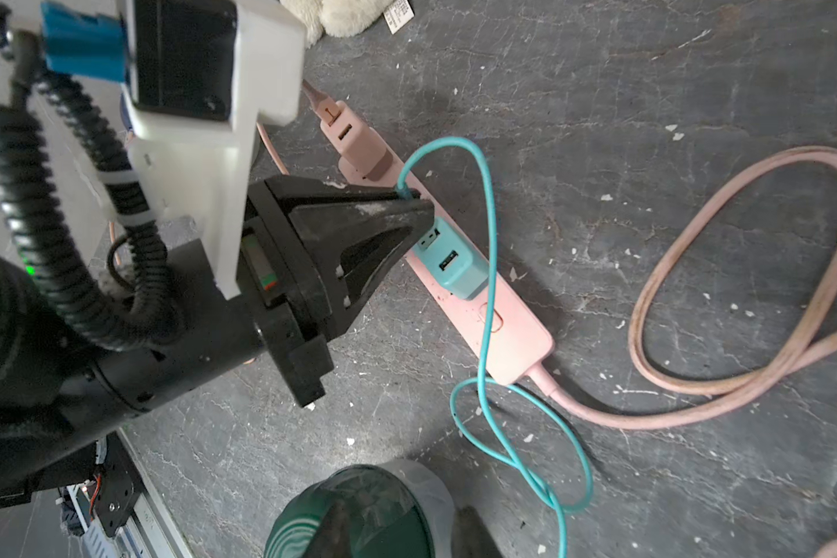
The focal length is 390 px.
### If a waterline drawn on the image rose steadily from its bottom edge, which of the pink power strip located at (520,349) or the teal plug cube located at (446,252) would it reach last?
The teal plug cube

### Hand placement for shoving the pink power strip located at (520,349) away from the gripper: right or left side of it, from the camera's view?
Left

